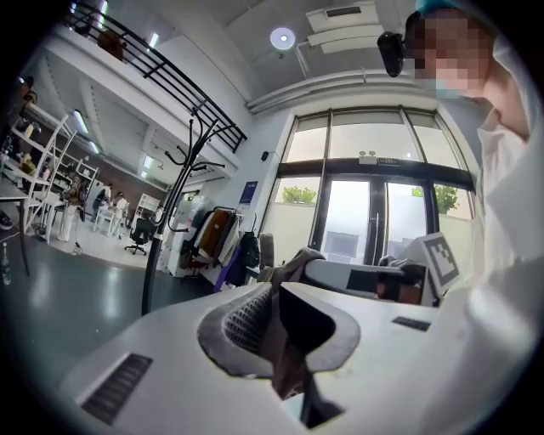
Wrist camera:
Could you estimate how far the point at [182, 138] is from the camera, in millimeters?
about 1708 mm
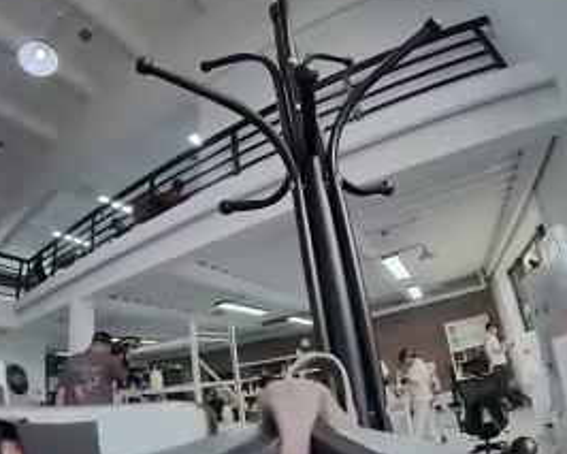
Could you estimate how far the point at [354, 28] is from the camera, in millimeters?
about 3154 mm
